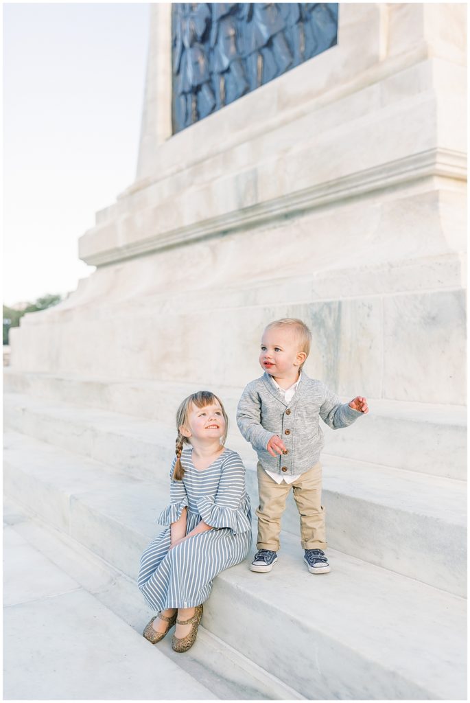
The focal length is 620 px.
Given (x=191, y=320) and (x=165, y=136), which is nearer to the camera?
(x=191, y=320)

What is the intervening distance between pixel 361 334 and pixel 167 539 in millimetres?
1794

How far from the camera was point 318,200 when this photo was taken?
4.93 meters

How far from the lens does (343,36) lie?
526 cm

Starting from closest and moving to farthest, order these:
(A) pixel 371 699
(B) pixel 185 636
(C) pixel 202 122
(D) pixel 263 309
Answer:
(A) pixel 371 699 < (B) pixel 185 636 < (D) pixel 263 309 < (C) pixel 202 122

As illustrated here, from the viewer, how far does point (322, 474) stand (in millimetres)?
2803

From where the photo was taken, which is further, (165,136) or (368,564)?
(165,136)

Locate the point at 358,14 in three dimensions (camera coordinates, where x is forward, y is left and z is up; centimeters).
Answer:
(508, -101, 276)

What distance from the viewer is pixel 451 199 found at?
13.4 feet

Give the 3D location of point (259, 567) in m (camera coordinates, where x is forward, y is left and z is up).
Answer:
(2.40, -0.10, -0.84)

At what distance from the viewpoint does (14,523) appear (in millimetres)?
4027

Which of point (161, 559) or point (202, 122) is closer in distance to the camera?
point (161, 559)

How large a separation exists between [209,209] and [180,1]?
3.64 m

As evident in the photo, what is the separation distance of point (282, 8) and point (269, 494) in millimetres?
5385

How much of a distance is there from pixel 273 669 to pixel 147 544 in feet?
3.07

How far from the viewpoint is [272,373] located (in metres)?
2.51

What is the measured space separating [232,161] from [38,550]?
13.8ft

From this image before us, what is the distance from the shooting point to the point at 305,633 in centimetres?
197

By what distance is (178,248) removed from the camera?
22.2 ft

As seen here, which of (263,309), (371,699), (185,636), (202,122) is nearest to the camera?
(371,699)

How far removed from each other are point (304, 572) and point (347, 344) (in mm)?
1746

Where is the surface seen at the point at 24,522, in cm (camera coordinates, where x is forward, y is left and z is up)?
(403, 137, -111)

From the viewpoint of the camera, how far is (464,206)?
413 cm
